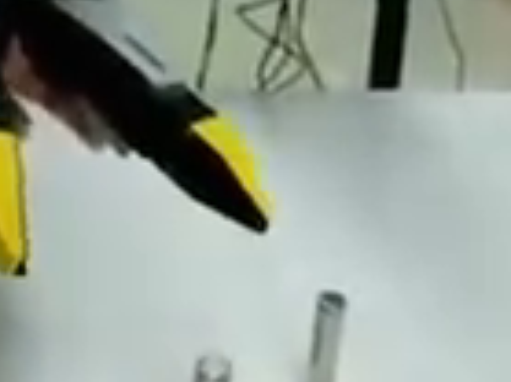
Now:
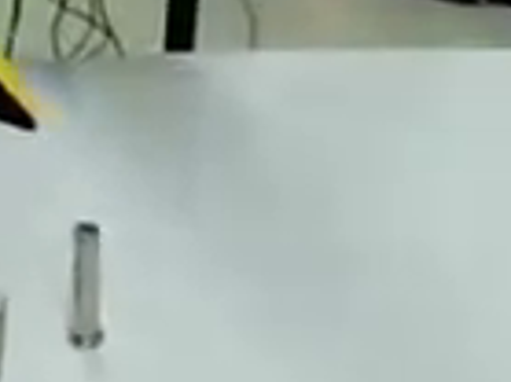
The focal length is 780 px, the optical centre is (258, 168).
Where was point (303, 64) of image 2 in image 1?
[510, 107]
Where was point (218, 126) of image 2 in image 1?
[430, 174]
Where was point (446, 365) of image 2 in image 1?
out of view
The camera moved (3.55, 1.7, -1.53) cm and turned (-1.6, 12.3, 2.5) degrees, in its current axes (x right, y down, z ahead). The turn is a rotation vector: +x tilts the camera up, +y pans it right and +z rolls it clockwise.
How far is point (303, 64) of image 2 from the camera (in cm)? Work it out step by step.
Same point in image 1: (510, 107)
Lens distortion: too large to triangulate
Estimated depth ≈ 78.1 cm
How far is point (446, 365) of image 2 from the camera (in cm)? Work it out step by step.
Same point in image 1: out of view, so can't triangulate
Estimated depth ≈ 35.4 cm
